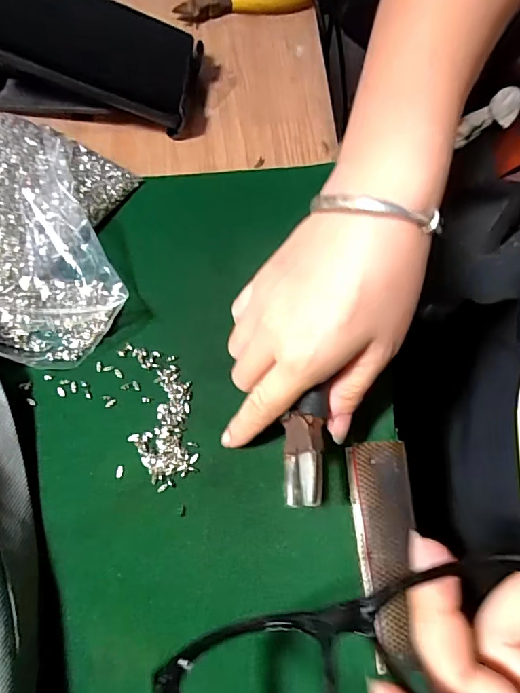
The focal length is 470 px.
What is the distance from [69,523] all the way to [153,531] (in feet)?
0.16

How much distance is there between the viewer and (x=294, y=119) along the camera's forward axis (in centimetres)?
37.3

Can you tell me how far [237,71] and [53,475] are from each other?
327 millimetres

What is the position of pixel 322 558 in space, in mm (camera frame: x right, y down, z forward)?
(34, 117, 249)

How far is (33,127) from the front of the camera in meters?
0.32

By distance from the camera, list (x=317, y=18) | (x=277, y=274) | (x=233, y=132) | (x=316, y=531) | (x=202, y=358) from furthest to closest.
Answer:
(x=317, y=18), (x=233, y=132), (x=202, y=358), (x=316, y=531), (x=277, y=274)

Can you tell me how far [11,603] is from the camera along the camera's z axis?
20.2 centimetres

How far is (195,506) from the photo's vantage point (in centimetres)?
25.5

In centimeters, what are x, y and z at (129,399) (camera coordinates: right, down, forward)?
(-8.0, 3.3, 27.7)

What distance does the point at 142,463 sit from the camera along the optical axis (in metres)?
0.26

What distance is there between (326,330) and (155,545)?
0.15 metres

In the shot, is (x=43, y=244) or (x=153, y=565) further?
(x=43, y=244)

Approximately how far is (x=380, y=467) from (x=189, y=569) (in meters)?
0.12

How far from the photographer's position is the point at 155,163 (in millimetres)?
354

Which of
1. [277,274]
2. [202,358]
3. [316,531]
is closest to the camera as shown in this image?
[277,274]

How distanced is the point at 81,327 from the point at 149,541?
0.456ft

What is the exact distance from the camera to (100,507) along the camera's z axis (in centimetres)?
24.9

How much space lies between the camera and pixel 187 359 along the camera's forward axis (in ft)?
0.95

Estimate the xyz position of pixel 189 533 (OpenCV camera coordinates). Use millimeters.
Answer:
(-40, 105, 249)

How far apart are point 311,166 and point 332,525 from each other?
9.56 inches

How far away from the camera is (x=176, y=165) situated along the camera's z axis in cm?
35.3

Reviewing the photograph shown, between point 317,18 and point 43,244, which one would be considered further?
point 317,18

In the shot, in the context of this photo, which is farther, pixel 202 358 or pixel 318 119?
pixel 318 119
